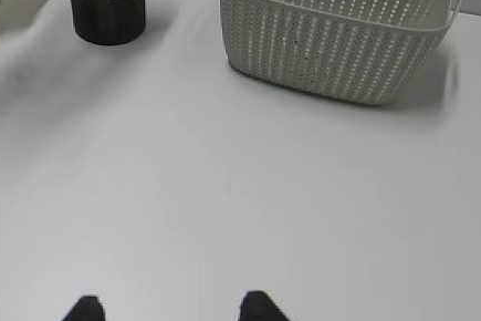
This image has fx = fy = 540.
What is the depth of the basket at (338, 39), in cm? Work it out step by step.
Real size ≈ 18.3 cm
Edge pixels: (223, 42), (440, 42)
Size in pixels = 440 - 223 = 217 px
Distance = focal length * real size / size in pixels = 540 * 18.3 / 217 = 45.5 cm
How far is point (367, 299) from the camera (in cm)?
37.3
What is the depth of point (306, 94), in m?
0.506
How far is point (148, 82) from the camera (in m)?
0.513
